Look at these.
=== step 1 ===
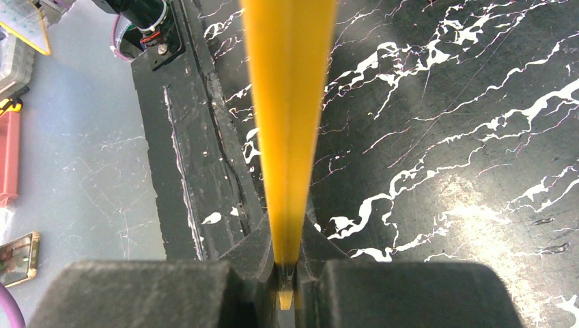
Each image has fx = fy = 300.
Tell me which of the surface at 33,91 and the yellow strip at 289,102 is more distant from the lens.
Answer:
the surface at 33,91
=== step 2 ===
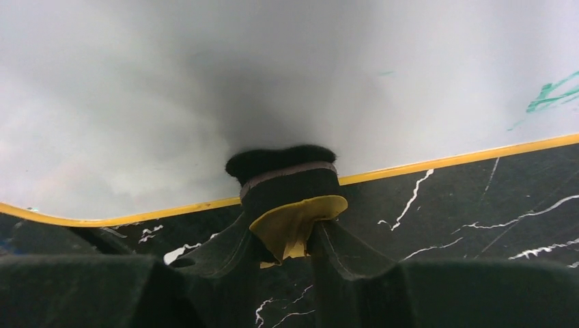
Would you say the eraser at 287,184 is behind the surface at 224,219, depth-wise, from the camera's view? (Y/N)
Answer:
N
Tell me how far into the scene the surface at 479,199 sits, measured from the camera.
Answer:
14.9 cm
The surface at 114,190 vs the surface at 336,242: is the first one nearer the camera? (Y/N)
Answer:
N
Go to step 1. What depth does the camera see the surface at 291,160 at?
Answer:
6.0 cm
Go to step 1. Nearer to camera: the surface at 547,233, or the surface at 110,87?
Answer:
the surface at 547,233
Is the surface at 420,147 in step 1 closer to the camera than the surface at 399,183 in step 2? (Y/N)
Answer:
N
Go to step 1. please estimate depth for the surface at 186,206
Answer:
39.1 cm
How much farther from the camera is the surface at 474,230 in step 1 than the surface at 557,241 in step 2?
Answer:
9.9 cm
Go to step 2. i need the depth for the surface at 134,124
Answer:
12.6 cm
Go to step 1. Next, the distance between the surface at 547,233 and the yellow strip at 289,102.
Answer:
28.1 cm
